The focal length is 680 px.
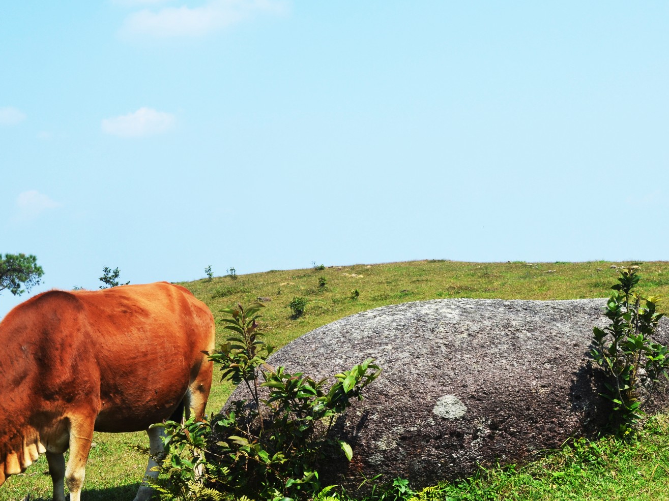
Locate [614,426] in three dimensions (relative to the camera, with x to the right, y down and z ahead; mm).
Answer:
(3670, 2314, 8924)

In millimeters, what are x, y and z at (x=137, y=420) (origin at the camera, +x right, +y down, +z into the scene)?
(-2959, 2562, 10115)

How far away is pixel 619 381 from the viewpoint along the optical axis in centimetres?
900

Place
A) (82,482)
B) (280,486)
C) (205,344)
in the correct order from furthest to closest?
(205,344)
(82,482)
(280,486)

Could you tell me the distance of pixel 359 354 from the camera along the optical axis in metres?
8.84

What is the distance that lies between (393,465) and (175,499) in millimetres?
2740

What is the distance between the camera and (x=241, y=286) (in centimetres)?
4146

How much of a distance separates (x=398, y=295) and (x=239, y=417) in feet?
83.7

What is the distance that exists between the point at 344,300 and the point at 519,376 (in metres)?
25.5

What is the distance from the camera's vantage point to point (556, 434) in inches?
334

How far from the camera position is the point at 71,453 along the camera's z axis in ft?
29.8

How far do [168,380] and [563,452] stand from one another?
18.7 ft

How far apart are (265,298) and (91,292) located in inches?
1039

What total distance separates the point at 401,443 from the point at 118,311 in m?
4.72

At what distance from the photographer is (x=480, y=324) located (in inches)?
370

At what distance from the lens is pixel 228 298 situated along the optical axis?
3840cm

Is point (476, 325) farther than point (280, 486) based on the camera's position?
Yes

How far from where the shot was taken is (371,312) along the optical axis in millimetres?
10475

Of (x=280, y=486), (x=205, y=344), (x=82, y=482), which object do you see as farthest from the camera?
(x=205, y=344)

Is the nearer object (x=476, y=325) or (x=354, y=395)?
(x=354, y=395)

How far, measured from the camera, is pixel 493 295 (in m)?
30.9

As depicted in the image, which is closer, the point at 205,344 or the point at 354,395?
the point at 354,395

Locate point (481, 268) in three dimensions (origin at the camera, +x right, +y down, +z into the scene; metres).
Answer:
(8.67, 1.07, 40.58)
